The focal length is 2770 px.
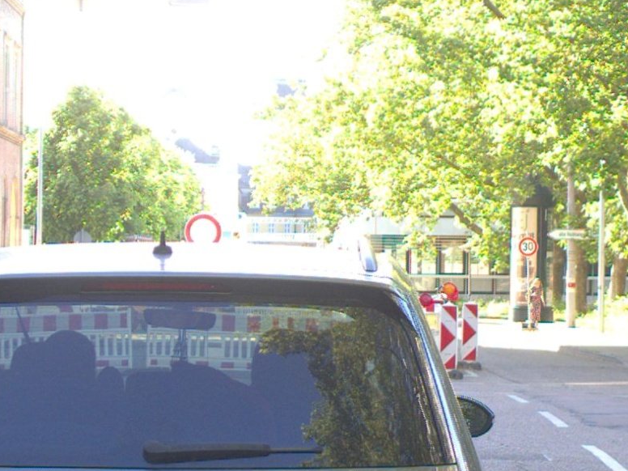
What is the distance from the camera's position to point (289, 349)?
633cm

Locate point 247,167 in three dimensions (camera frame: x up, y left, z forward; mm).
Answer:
(1067, 1055, 43691)

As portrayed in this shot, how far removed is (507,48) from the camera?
206ft

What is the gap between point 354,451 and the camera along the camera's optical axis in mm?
6200

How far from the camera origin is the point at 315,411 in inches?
244

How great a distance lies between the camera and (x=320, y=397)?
20.2ft

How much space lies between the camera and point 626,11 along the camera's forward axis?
56.9 meters

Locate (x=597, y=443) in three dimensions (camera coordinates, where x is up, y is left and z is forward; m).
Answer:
(-1.85, -2.53, 24.70)

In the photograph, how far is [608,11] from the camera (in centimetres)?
5671

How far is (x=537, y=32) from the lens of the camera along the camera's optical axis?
6465 cm

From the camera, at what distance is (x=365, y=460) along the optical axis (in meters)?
6.24
